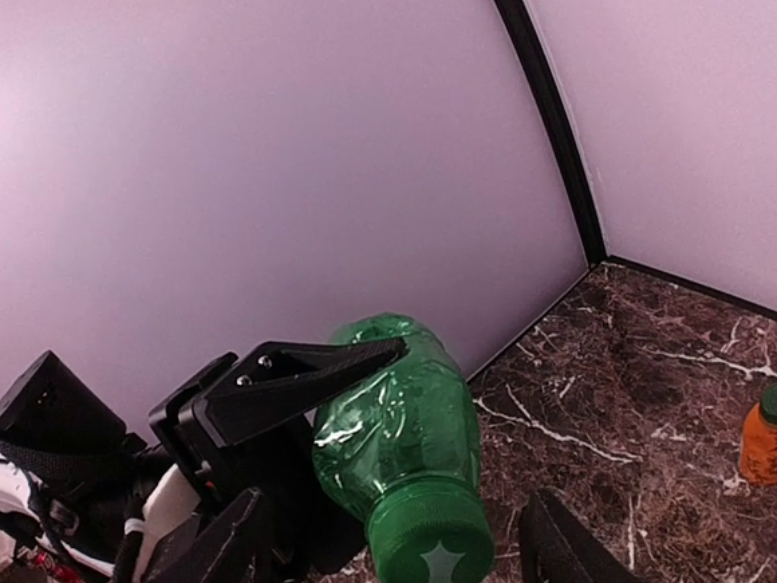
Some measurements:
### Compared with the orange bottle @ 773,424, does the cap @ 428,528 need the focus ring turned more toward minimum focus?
Yes.

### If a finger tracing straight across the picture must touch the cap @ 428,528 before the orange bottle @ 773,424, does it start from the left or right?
Left.

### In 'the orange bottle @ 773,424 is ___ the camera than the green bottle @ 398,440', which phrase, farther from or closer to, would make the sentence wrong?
Closer to.

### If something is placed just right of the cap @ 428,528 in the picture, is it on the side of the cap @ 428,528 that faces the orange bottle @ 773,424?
Yes.

